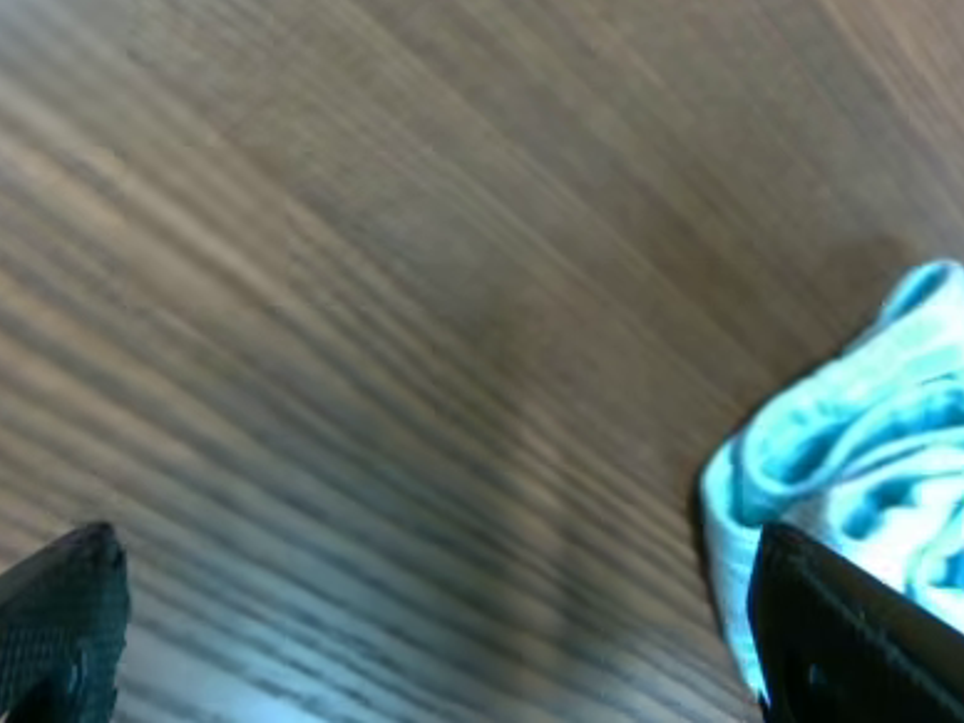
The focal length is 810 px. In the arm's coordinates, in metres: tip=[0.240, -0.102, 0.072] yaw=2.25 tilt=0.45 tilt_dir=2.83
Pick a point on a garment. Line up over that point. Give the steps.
Garment: at (878, 458)
Where the gripper would land: (292, 353)
Error right in the image ≈ 0.145 m
Error up in the image ≈ -0.035 m
Image right, in the arm's axes = (cos(yaw), sin(yaw)) = (cos(2.25), sin(2.25)) = (-0.628, 0.778)
Image up, in the arm's axes = (-sin(yaw), cos(yaw)) = (-0.778, -0.628)
Move = error right × image right + error up × image up = 0.145 × (-0.628, 0.778) + (-0.035) × (-0.778, -0.628) = (-0.064, 0.135) m
Target = tip + move = (0.240, -0.102) + (-0.064, 0.135) = (0.176, 0.033) m
Length of the move = √((-0.064)² + 0.135²) = 0.149 m
Lined up to begin with (within 0.02 m)? 0.149 ≥ 0.02, so no
